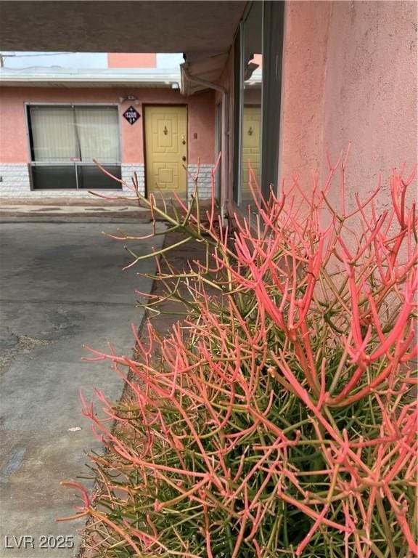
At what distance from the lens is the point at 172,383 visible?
1.29 metres

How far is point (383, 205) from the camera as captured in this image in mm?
2119

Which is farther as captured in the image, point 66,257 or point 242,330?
point 66,257

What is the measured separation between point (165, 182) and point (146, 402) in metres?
12.4

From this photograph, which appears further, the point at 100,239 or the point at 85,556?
the point at 100,239

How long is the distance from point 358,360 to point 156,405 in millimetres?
823

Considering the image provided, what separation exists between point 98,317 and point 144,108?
9818 mm

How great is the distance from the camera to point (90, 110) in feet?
43.5

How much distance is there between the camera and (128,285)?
18.3 ft

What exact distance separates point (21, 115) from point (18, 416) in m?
12.3

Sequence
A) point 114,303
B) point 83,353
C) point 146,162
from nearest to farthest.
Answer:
1. point 83,353
2. point 114,303
3. point 146,162

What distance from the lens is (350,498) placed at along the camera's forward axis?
1008 millimetres

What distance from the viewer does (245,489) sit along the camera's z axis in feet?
3.51

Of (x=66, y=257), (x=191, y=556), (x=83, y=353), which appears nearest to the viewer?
(x=191, y=556)

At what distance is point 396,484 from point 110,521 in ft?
2.71

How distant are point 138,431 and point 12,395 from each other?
175cm

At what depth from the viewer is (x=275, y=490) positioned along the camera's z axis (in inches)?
42.5

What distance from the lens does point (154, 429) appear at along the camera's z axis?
1525 mm

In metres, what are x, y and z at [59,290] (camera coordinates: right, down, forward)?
(-1.75, 0.13, 5.34)

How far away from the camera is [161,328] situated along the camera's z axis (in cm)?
427

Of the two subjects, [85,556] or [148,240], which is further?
[148,240]

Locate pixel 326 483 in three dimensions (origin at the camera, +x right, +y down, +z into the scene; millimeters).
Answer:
(279, 483, 1083)

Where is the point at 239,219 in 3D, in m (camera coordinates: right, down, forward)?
(0.40, -0.79, 6.02)
